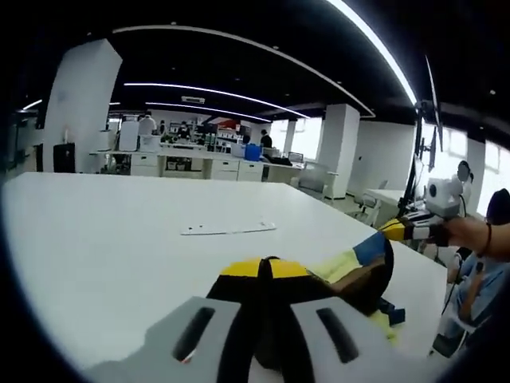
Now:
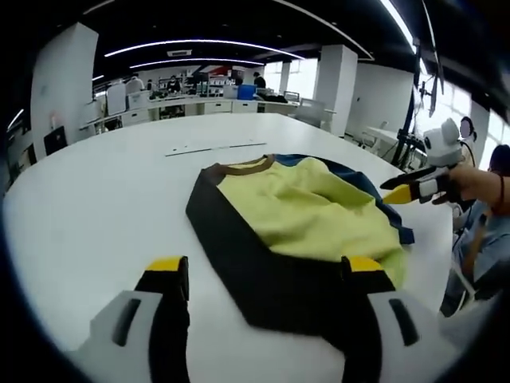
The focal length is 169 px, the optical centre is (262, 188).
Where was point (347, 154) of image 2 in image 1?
[350, 236]
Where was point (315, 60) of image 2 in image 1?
[320, 119]
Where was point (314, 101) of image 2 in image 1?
[317, 164]
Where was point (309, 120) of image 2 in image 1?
[312, 183]
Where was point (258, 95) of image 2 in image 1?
[264, 156]
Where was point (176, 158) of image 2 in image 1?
[192, 240]
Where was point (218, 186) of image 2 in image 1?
hidden
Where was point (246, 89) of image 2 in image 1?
[253, 149]
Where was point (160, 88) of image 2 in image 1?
[170, 132]
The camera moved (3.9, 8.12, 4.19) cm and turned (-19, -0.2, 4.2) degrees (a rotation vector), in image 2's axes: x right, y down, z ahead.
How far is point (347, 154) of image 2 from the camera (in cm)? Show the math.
Match in image 1: (350, 236)
Lens distortion: too large to triangulate
Depth ≈ 49.9 cm
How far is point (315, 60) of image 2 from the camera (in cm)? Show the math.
Match in image 1: (320, 119)
Lens distortion: too large to triangulate
Depth ≈ 389.2 cm
